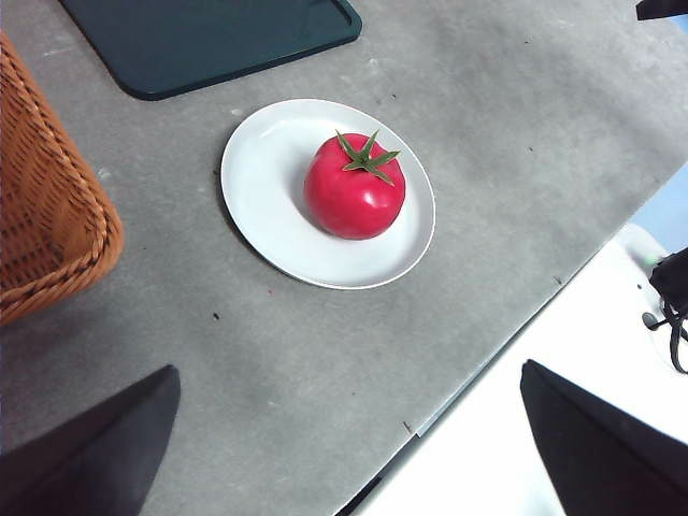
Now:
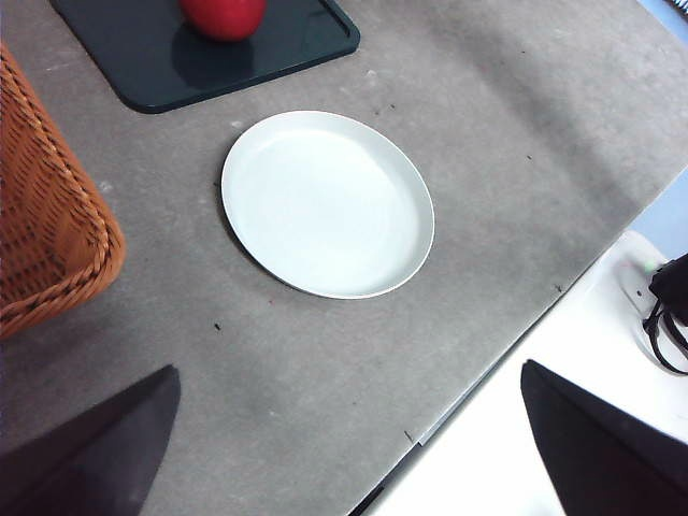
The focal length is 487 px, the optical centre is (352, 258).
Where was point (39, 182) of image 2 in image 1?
[36, 168]
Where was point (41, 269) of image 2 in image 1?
[38, 256]
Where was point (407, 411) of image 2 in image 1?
[407, 402]
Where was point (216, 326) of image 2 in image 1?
[215, 315]
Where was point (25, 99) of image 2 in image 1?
[22, 84]
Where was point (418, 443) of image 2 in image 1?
[416, 434]
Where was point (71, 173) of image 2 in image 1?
[69, 160]
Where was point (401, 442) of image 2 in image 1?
[400, 433]
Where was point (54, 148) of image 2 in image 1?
[52, 134]
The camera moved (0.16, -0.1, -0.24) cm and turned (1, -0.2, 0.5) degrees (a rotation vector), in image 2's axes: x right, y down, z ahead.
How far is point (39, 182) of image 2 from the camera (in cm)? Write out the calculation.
In image 1: (36, 168)
Lens distortion: small
With the camera's turn undone = (36, 168) rotated by (-1, 0.2, -0.5) degrees = (39, 180)
Shift in y = 180 - 182 = -2 px, too small to triangulate
Estimated depth ≈ 30.9 cm
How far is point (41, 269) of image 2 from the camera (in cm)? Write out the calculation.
In image 1: (38, 256)
Lens distortion: small
With the camera's turn undone = (38, 256) rotated by (-1, 0.2, -0.5) degrees = (40, 267)
Shift in y = 267 - 269 = -2 px, too small to triangulate
Estimated depth ≈ 31.9 cm
